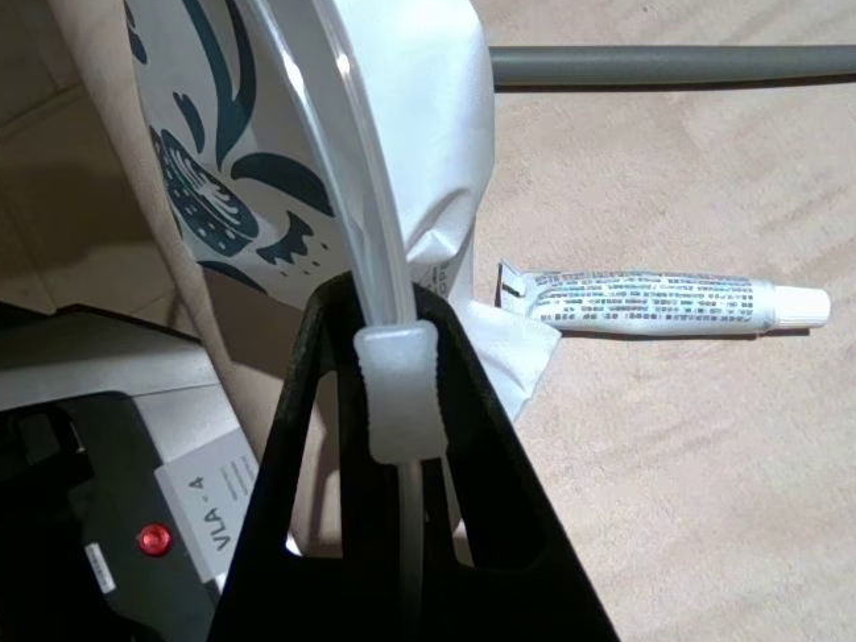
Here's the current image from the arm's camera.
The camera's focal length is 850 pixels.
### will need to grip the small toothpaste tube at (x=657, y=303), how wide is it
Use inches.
approx. 0.6 inches

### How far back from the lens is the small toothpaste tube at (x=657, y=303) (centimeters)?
approx. 19.6 centimeters

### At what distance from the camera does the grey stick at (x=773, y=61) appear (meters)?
approx. 0.213 meters

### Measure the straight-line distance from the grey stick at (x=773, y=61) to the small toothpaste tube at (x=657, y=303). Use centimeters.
approx. 7.4 centimeters

